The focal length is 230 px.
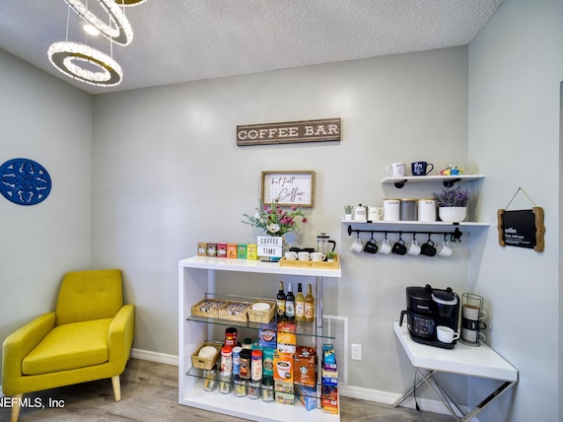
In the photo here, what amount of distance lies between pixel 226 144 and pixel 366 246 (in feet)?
4.89

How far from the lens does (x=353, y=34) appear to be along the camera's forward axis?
163 cm

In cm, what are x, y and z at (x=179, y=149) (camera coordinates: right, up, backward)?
(-99, 60, -218)

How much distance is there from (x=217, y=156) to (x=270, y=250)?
1023 millimetres

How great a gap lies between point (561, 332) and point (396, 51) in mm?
1940

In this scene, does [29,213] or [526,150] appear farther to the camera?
[29,213]

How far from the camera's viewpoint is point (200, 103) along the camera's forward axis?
2141 mm

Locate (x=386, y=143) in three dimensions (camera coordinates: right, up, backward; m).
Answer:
(0.81, 0.53, -1.84)

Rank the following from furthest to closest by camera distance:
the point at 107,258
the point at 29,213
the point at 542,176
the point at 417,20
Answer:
the point at 107,258 → the point at 29,213 → the point at 417,20 → the point at 542,176

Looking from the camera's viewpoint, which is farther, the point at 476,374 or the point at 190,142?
the point at 190,142

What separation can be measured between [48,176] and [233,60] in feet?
6.46

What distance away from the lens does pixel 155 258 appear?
87.3 inches

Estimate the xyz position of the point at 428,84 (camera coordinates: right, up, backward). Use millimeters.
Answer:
(1106, 960, -1799)

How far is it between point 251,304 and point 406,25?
2287mm

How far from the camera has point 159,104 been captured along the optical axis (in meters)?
2.22

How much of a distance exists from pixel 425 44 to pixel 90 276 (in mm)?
3488

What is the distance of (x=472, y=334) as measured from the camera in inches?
60.0

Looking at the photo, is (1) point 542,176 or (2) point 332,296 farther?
(2) point 332,296

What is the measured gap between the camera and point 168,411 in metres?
1.64

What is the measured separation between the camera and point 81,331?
182 centimetres

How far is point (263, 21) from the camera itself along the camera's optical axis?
4.94 ft

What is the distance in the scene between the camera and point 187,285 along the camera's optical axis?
5.81ft

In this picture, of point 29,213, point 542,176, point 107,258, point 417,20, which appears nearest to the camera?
point 542,176
